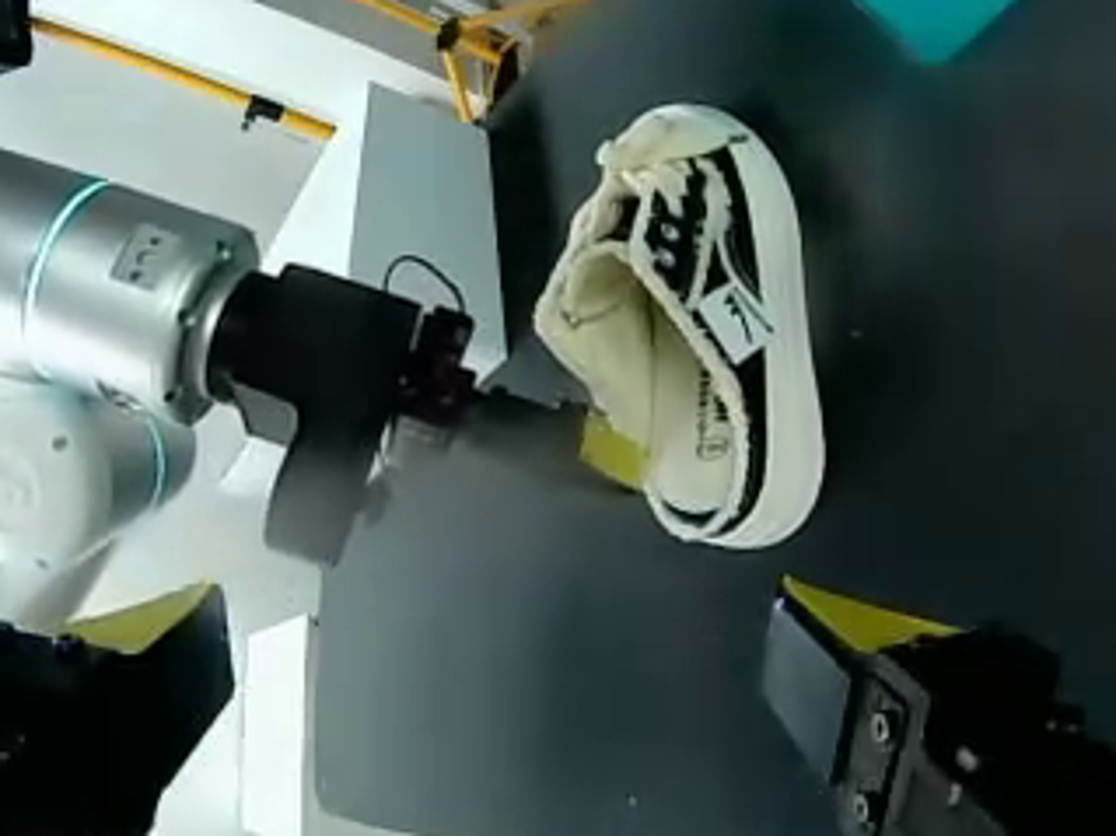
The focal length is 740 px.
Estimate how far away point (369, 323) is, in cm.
29.2
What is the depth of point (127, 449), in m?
0.346
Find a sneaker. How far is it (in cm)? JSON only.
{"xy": [676, 313], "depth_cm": 30.7}
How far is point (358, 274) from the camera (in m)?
0.547
